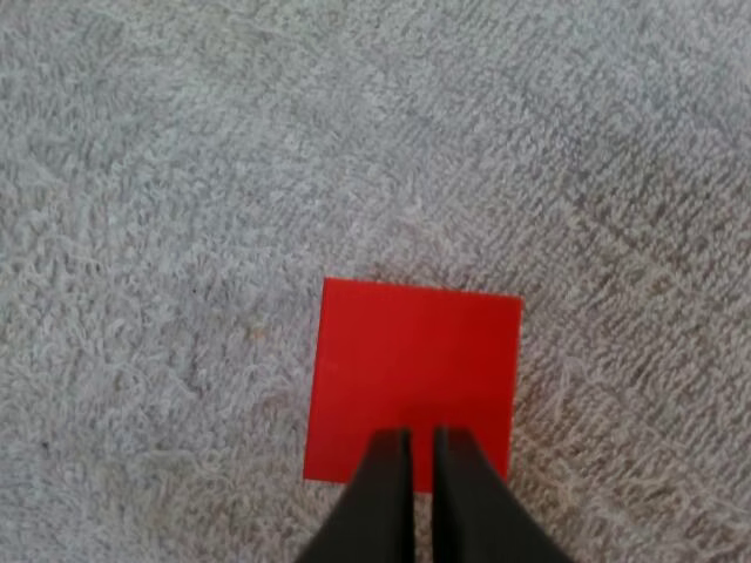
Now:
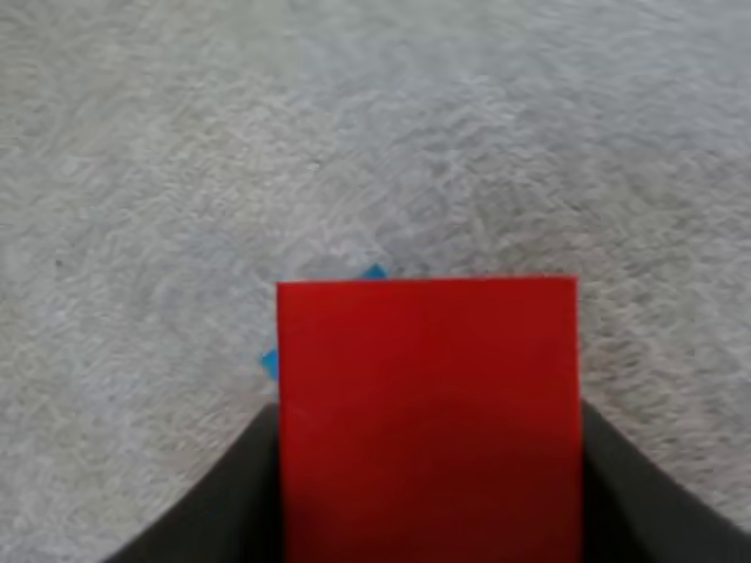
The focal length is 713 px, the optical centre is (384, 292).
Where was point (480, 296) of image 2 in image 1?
moved
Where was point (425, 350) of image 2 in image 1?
moved
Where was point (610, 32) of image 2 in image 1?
out of view
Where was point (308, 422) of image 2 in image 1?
moved
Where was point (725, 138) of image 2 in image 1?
out of view
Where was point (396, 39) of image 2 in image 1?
out of view
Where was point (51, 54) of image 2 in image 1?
out of view
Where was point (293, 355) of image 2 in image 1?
moved
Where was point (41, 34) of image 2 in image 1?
out of view
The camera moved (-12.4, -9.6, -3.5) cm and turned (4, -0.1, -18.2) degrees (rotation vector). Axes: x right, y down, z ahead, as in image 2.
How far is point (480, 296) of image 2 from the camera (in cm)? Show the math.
Match in image 1: it moved, so can't triangulate
Depth by eye ≈ 9.7 cm
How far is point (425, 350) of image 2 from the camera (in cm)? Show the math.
Match in image 1: it moved, so can't triangulate
Depth by eye ≈ 9.6 cm
